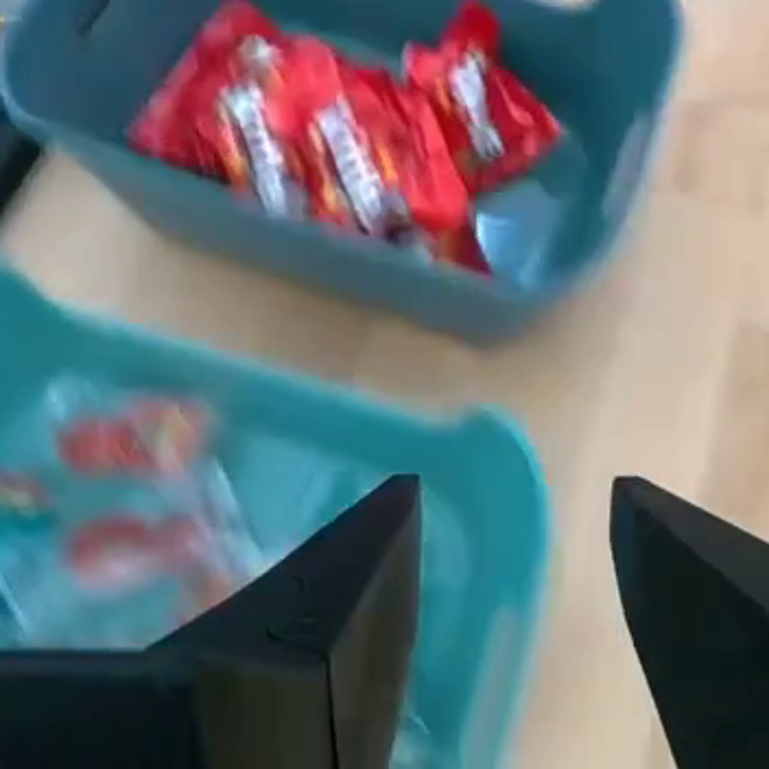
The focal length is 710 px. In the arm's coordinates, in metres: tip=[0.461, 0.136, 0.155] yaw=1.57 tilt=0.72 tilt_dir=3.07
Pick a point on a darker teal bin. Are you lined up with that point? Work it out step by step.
Darker teal bin: at (101, 36)
Where the gripper would land if lowered straight down: (470, 589)
Error right in the picture ≈ -0.135 m
Error up in the picture ≈ 0.185 m
Picture right, in the arm's axes = (cos(yaw), sin(yaw)) = (cos(1.57), sin(1.57)) = (0.001, 1.000)
Picture up, in the arm's axes = (-sin(yaw), cos(yaw)) = (-1.000, 0.001)
Move = error right × picture right + error up × picture up = -0.135 × (0.001, 1.000) + 0.185 × (-1.000, 0.001) = (-0.185, -0.135) m
New position = tip + move = (0.461, 0.136) + (-0.185, -0.135) = (0.276, 0.001) m
Length of the move = √((-0.185)² + (-0.135)²) = 0.229 m
Lined up (within 0.02 m)? 0.229 ≥ 0.02, so no
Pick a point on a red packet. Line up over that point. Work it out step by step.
Red packet: at (499, 123)
Where the gripper would land if lowered straight down: (470, 589)
Error right in the picture ≈ 0.011 m
Error up in the picture ≈ 0.181 m
Picture right, in the arm's axes = (cos(yaw), sin(yaw)) = (cos(1.57), sin(1.57)) = (0.001, 1.000)
Picture up, in the arm's axes = (-sin(yaw), cos(yaw)) = (-1.000, 0.001)
Move = error right × picture right + error up × picture up = 0.011 × (0.001, 1.000) + 0.181 × (-1.000, 0.001) = (-0.181, 0.011) m
New position = tip + move = (0.461, 0.136) + (-0.181, 0.011) = (0.280, 0.147) m
Length of the move = √((-0.181)² + 0.011²) = 0.181 m
Lined up to begin with (within 0.02 m)? 0.181 ≥ 0.02, so no
